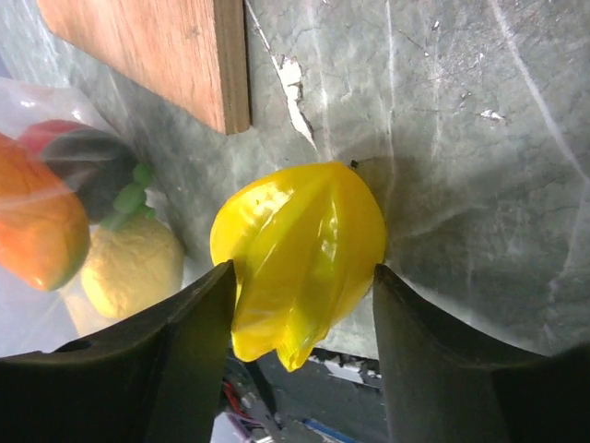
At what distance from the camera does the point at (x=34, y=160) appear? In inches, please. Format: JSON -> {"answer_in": 8.7}
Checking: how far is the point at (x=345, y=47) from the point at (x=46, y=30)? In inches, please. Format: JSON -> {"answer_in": 13.3}
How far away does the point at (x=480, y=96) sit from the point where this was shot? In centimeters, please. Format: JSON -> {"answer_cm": 9.7}
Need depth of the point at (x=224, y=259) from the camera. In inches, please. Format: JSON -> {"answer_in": 5.9}
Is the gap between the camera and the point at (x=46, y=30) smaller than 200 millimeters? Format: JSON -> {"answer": false}
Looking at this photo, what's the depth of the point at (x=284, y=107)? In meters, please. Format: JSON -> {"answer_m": 0.157}
